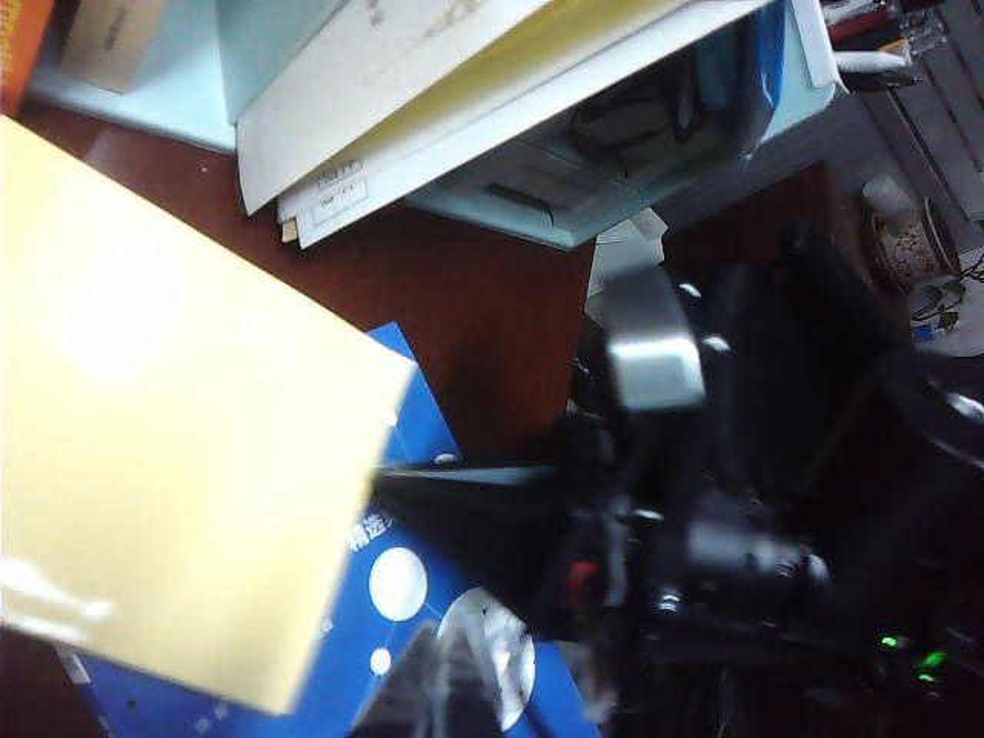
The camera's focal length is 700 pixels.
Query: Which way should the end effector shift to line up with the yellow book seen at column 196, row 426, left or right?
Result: Left
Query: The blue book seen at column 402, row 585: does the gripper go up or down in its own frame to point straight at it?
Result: Down
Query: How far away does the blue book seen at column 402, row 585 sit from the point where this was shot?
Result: About 28.0 cm
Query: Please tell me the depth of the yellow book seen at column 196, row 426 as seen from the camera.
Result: About 23.0 cm
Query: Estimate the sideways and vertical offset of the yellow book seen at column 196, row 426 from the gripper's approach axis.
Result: 9.3 cm to the left, then 4.8 cm down
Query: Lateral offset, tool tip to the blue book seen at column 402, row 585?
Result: 3.3 cm to the left
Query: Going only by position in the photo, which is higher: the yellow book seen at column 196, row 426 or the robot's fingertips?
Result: The yellow book seen at column 196, row 426
